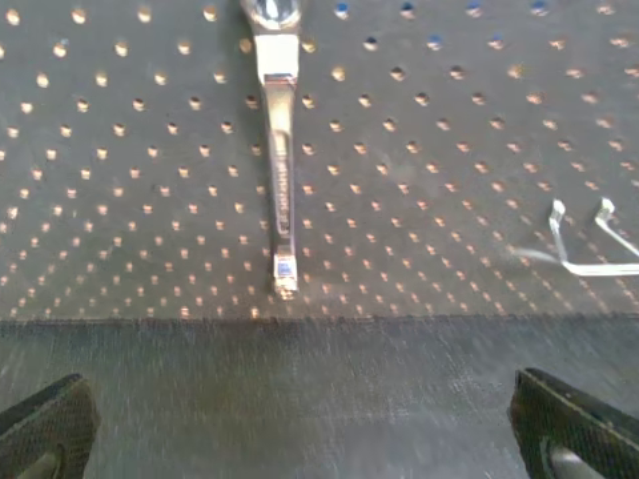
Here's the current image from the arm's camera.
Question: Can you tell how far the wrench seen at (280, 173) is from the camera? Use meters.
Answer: 0.218 m

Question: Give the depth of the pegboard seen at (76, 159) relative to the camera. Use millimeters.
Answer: 213 mm

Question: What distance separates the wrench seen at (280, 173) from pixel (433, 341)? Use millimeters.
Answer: 187 mm

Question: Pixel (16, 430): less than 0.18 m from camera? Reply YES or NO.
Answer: YES

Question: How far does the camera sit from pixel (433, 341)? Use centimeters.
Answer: 32.8 cm

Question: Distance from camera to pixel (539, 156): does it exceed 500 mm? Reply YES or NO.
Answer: NO

